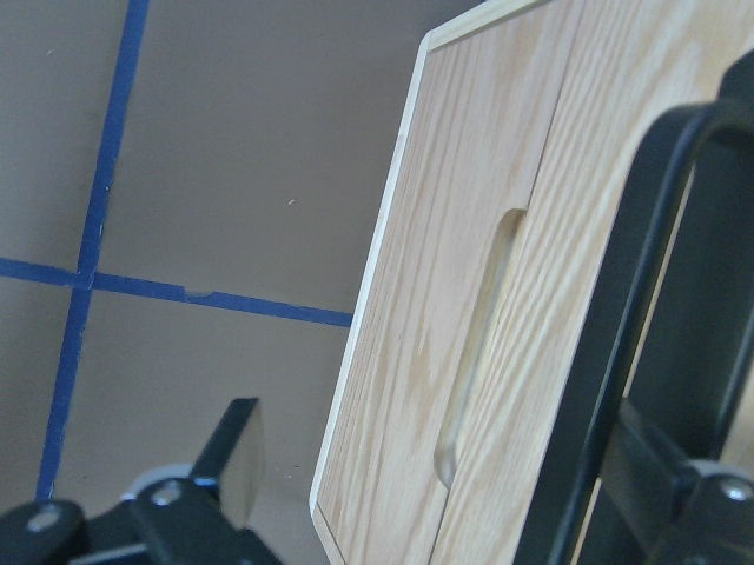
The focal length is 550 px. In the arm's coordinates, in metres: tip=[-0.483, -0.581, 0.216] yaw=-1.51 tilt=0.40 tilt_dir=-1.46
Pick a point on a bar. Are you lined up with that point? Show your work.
Bar: at (624, 341)
Where the gripper would land: (281, 286)
Offset right in the image ≈ 0.029 m
Offset up in the image ≈ 0.030 m, after correcting for the viewing angle (in raw pixels, the point is below the landing spot)
Image right, in the arm's axes = (cos(yaw), sin(yaw)) = (cos(-1.51), sin(-1.51)) = (0.061, -0.998)
Image up, in the arm's axes = (-sin(yaw), cos(yaw)) = (0.998, 0.061)
Move = offset right × image right + offset up × image up = 0.029 × (0.061, -0.998) + 0.030 × (0.998, 0.061) = (0.032, -0.027) m
Goal = tip + move = (-0.483, -0.581) + (0.032, -0.027) = (-0.451, -0.608) m
Distance to move = √(0.032² + (-0.027)²) = 0.042 m
Lined up (within 0.02 m)? 0.042 ≥ 0.02, so no
